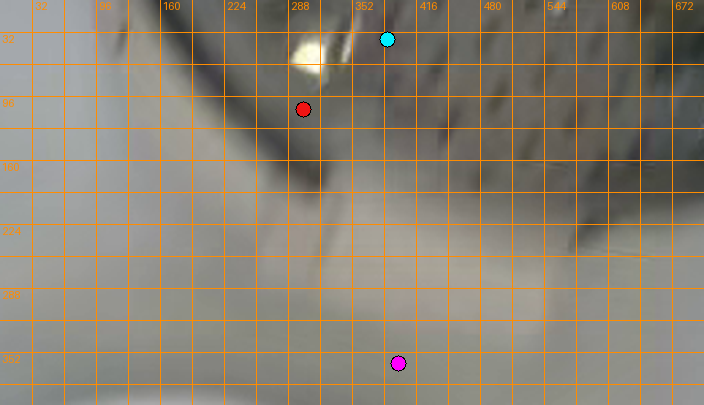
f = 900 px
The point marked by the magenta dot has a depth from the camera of 483 mm.
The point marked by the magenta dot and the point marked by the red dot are 225 mm apart.
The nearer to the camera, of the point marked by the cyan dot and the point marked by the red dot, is the point marked by the red dot.
